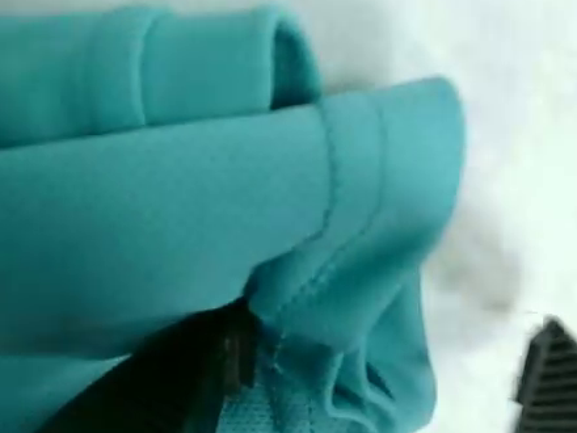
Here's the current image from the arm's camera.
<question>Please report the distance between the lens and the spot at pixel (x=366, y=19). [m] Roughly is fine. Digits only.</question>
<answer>0.09</answer>
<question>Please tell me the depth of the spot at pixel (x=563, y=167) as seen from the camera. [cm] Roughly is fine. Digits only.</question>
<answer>10</answer>
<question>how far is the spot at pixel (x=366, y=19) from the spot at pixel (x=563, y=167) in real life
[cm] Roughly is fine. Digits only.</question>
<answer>4</answer>
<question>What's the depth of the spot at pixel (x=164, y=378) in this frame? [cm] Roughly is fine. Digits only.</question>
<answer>10</answer>
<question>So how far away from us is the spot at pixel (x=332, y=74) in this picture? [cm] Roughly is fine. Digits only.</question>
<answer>9</answer>
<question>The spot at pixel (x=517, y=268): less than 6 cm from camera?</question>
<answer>no</answer>
